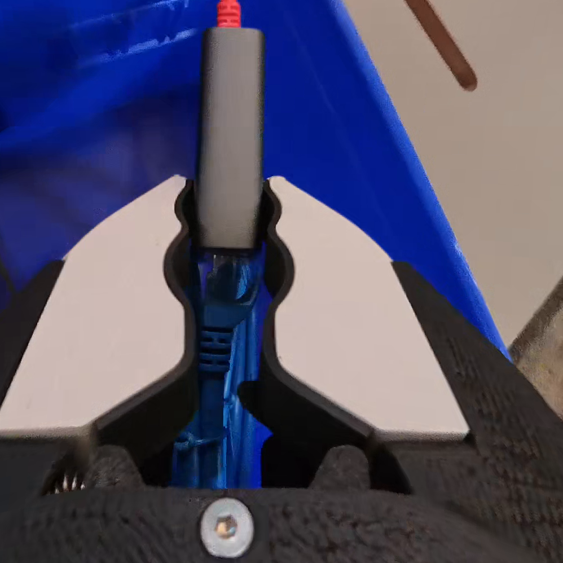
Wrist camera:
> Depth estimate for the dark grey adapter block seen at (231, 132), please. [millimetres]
around 112 millimetres
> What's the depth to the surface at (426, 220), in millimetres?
around 181 millimetres
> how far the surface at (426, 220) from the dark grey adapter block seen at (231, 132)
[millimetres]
around 97 millimetres
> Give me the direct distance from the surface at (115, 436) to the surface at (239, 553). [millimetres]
around 24 millimetres
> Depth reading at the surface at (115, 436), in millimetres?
around 67 millimetres
